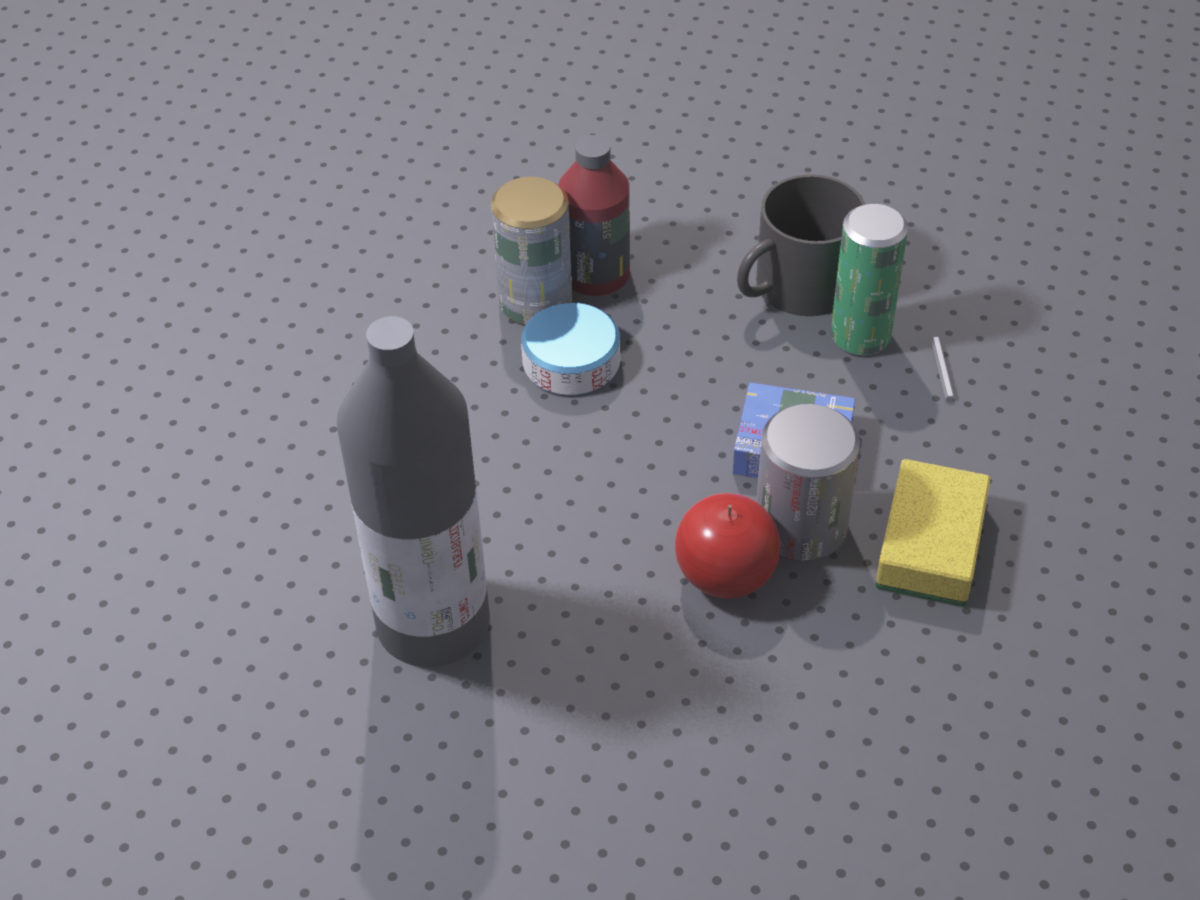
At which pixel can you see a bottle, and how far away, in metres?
(597,219), 1.510 metres

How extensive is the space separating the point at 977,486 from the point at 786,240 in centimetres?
27.9

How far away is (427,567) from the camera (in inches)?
48.18

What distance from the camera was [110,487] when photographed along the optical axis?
1437 mm

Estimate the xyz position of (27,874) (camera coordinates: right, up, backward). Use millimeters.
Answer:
(-396, -294, -1207)

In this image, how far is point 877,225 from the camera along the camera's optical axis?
143.5 centimetres

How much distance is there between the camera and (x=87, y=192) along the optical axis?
1.685 metres

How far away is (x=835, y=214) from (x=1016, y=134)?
0.875 ft

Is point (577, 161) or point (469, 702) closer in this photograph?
point (469, 702)

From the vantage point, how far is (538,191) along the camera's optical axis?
58.58 inches

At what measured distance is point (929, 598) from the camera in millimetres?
1346

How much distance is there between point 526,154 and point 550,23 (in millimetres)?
218

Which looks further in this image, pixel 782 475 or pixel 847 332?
pixel 847 332

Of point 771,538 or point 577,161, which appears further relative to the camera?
point 577,161

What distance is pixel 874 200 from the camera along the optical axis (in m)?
1.658

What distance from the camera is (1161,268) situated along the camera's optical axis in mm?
1590

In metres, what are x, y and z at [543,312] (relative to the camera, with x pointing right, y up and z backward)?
(-0.049, 0.119, -1.515)

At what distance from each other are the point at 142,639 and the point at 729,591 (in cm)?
45.0
